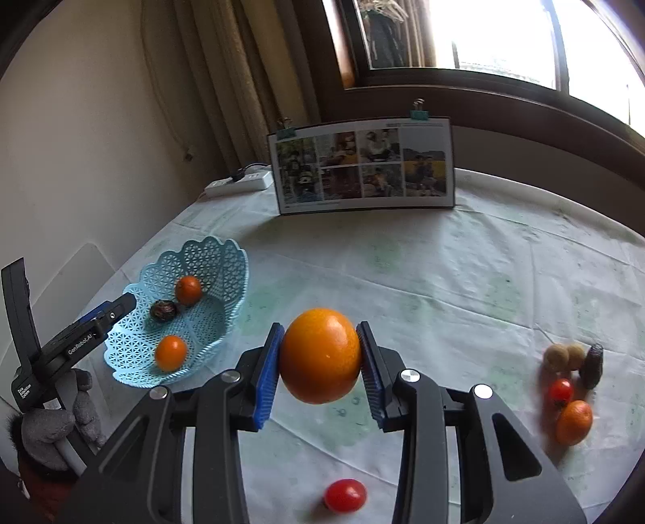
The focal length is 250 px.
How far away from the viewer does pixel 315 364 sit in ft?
0.295

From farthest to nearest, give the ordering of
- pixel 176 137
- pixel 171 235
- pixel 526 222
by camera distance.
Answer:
pixel 176 137 → pixel 171 235 → pixel 526 222

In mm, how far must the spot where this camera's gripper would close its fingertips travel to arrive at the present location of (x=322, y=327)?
33

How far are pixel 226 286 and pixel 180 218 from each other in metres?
0.365

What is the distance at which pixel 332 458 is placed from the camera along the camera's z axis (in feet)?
0.481

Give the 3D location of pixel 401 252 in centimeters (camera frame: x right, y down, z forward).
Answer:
(10.0, -1.7, 29.8)

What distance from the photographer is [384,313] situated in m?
0.239

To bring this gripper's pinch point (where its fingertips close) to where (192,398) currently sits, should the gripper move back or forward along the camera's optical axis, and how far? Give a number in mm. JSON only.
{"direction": "back", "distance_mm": 63}

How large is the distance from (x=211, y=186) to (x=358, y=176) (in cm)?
40.8

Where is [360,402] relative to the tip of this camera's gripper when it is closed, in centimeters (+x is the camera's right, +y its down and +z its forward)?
(3.1, 7.4, 4.8)

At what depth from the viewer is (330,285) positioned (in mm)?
282

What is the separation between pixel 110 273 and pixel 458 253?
38.07 inches

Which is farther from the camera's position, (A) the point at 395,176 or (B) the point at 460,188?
(B) the point at 460,188

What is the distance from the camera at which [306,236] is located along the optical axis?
0.365m

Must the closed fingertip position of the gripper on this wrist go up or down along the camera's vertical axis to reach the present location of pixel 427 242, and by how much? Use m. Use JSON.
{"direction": "up", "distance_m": 0.066}

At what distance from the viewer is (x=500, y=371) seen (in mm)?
161

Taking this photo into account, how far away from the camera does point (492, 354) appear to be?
175 millimetres

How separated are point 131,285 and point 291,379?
1.048 feet

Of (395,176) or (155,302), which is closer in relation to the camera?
(155,302)

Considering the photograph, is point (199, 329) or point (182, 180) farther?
point (182, 180)

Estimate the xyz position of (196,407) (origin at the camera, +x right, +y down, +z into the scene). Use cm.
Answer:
(-4.0, 4.5, 6.3)

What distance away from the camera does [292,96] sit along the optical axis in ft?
2.195

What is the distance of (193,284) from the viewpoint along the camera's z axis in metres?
0.288

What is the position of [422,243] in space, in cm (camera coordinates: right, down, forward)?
(13.1, -2.9, 30.1)

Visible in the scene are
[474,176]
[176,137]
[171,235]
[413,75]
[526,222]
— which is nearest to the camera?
[526,222]

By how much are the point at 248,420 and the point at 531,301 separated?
0.288 meters

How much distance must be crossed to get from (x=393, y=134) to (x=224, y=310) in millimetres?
339
